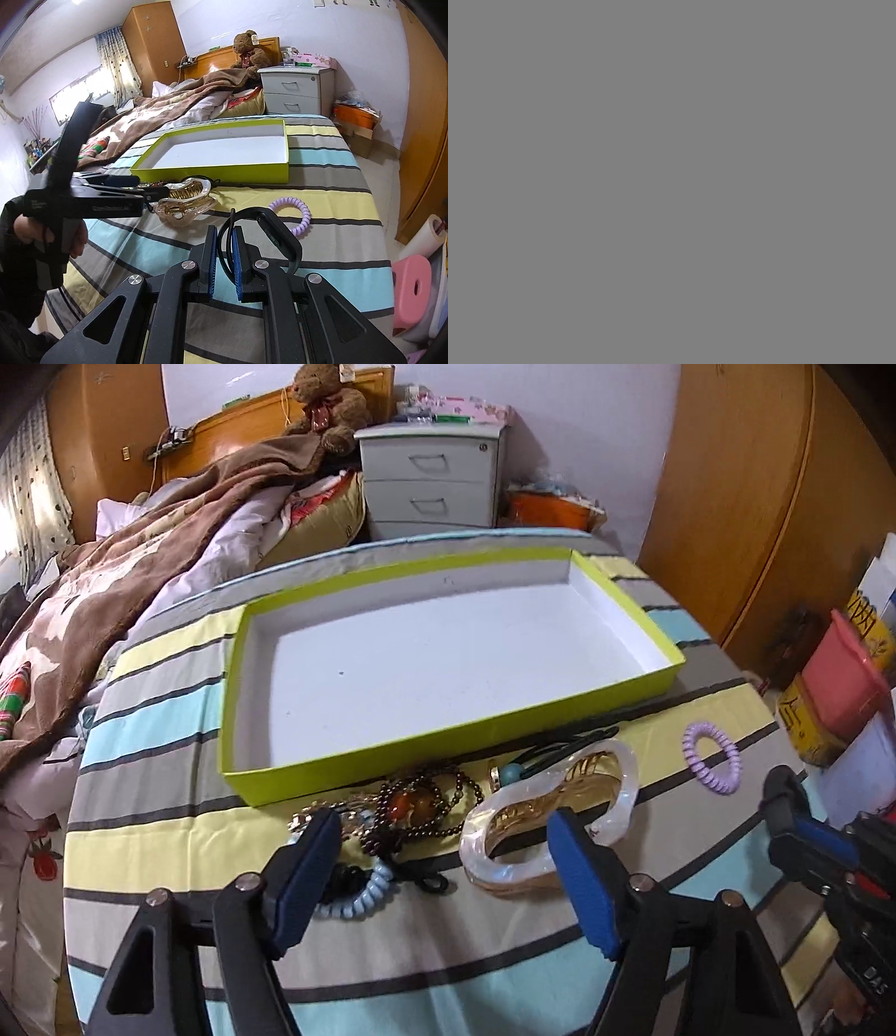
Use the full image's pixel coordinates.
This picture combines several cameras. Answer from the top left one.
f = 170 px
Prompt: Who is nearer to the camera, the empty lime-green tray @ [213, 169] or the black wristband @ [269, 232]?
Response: black wristband

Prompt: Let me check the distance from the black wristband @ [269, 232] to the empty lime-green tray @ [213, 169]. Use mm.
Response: 134

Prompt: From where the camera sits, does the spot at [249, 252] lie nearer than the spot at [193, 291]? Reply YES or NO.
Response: NO

